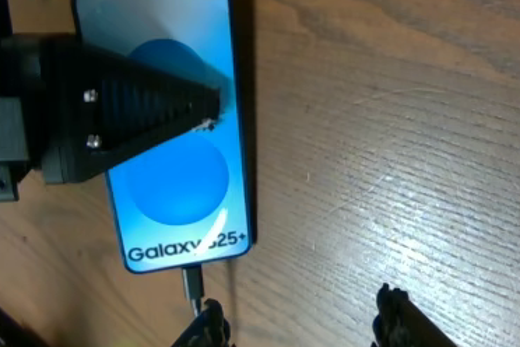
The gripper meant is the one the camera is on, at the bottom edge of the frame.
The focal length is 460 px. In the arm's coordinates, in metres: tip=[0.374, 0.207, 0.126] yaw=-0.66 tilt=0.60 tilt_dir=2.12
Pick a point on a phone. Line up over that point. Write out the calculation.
Phone: at (160, 21)
Where the gripper would land: (449, 194)
Offset right in the image ≈ -0.137 m
Offset up in the image ≈ 0.077 m
Image right, in the arm's axes = (cos(yaw), sin(yaw)) = (cos(-0.66), sin(-0.66)) = (0.790, -0.613)
Image up, in the arm's axes = (-sin(yaw), cos(yaw)) = (0.613, 0.790)
Move = offset right × image right + offset up × image up = -0.137 × (0.790, -0.613) + 0.077 × (0.613, 0.790) = (-0.061, 0.145) m
Goal = tip + move = (0.374, 0.207) + (-0.061, 0.145) = (0.313, 0.352) m
Length of the move = √((-0.061)² + 0.145²) = 0.157 m
Lined up already (within 0.02 m)? 0.157 ≥ 0.02, so no
